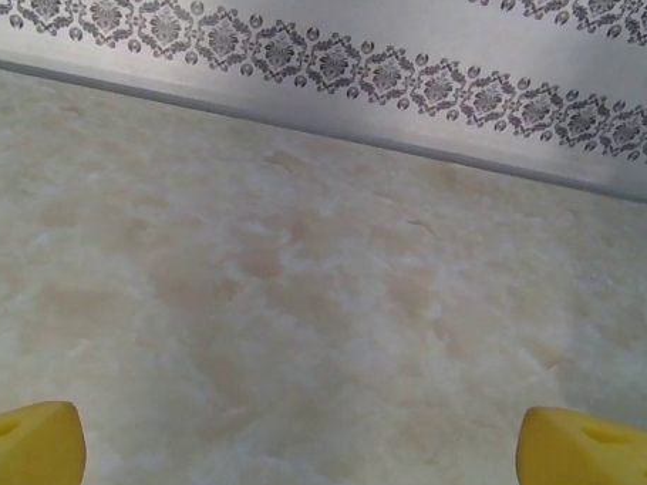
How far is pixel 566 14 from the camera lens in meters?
0.56

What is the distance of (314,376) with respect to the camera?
41.8 cm

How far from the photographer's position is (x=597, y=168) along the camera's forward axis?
703 mm

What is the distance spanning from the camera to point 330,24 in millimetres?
564

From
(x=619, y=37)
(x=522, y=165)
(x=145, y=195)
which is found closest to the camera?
(x=145, y=195)

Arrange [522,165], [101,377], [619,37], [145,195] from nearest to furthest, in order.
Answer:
[101,377]
[145,195]
[619,37]
[522,165]

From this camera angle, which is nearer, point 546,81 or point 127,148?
point 127,148

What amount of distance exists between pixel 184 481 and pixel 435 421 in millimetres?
186

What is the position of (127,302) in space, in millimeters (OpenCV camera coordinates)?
(-148, 45, 417)

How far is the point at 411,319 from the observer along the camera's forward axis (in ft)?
1.57

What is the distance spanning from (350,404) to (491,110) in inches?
15.45

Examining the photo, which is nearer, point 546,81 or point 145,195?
point 145,195

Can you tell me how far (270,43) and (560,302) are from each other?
0.39 meters

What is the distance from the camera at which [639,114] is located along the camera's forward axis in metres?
0.65

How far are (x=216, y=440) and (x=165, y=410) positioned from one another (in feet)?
0.13

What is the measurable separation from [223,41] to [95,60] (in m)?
0.14

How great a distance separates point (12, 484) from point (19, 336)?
0.35 metres

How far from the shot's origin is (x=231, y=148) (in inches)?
22.43

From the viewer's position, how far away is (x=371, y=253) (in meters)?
0.52

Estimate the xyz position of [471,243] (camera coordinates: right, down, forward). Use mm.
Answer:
(147, 1, 567)

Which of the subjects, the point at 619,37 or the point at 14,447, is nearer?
the point at 14,447

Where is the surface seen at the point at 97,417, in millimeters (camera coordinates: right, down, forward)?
(-146, 113, 355)

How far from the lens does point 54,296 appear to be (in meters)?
0.40
